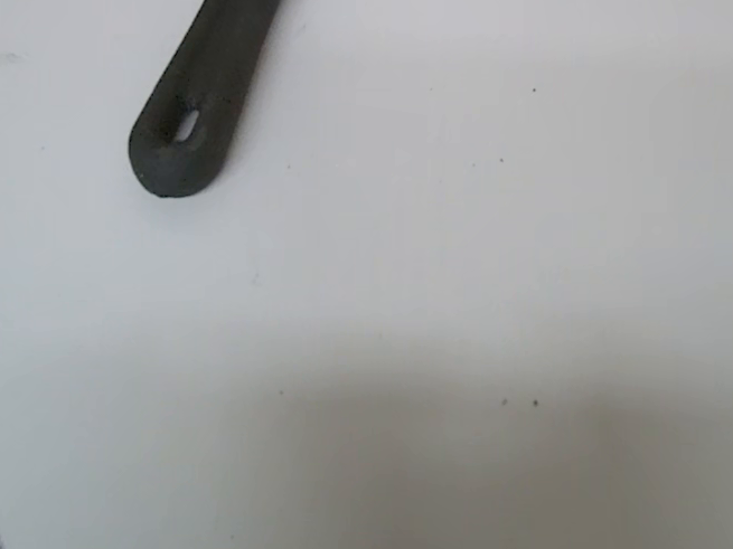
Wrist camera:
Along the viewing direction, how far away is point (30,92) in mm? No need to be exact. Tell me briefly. It's roughly 230mm from the lens.
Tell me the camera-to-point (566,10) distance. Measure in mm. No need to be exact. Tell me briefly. I'd say 249mm.
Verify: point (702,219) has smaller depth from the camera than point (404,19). Yes.
